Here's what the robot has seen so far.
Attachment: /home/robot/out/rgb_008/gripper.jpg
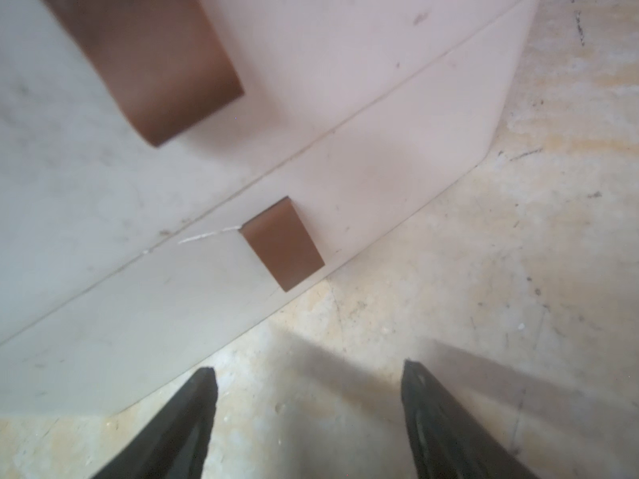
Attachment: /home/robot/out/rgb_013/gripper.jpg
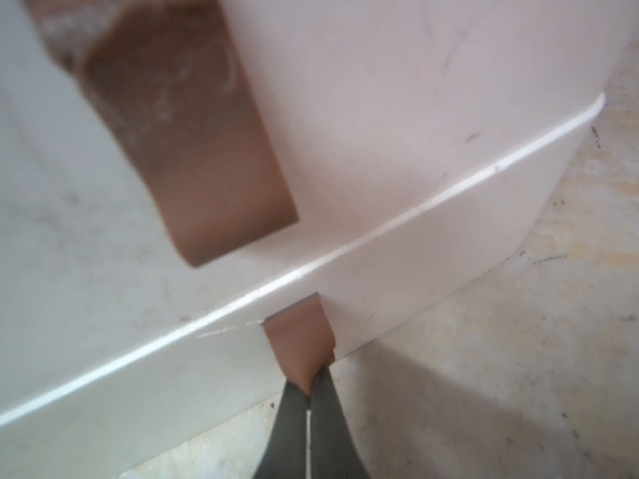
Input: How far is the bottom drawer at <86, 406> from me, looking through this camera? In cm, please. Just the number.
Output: 7.4
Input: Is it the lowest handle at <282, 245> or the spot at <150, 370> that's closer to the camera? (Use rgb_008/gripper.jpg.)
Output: lowest handle at <282, 245>
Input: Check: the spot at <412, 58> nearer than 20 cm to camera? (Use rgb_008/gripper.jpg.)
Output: Yes.
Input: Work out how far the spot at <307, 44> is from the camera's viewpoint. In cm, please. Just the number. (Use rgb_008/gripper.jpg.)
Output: 6.4
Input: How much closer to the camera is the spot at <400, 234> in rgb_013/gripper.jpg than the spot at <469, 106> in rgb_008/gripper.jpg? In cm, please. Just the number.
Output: 3.0
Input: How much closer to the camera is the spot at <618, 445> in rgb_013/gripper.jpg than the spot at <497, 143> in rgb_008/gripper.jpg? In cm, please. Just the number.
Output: 5.7
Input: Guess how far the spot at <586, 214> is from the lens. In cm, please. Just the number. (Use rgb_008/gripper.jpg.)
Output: 12.9
